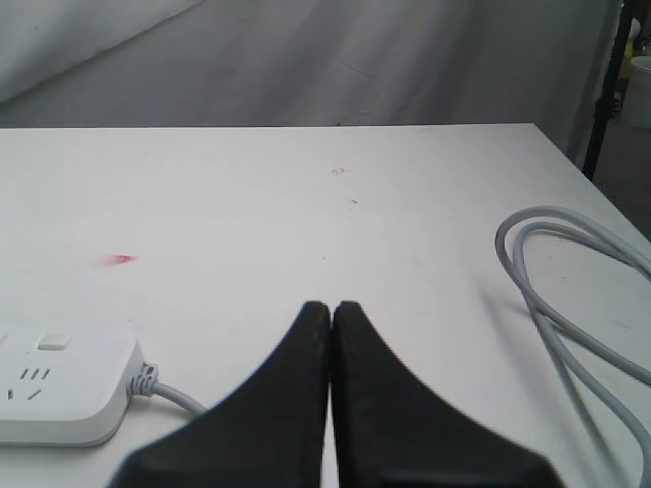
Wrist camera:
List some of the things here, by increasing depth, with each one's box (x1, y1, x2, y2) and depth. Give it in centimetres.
1. white power strip: [0, 327, 143, 446], 28.8 cm
2. gray cable: [153, 382, 206, 416], 30.8 cm
3. gray cable: [495, 206, 651, 488], 36.8 cm
4. white bucket: [622, 56, 651, 128], 241.9 cm

